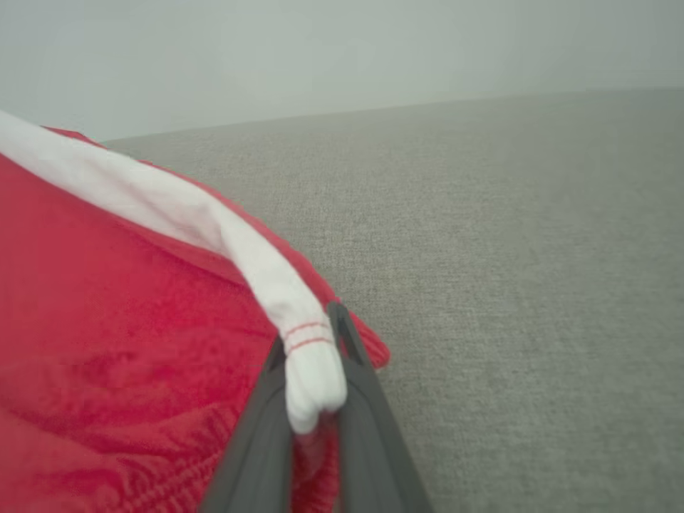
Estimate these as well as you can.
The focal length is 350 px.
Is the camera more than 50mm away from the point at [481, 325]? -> Yes
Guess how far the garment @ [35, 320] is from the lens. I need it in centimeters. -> 13.3cm
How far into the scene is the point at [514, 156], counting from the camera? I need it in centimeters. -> 21.4cm
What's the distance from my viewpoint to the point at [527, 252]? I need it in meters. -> 0.153m
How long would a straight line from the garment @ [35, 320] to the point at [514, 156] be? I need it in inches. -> 10.0in
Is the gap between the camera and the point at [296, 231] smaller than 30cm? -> Yes
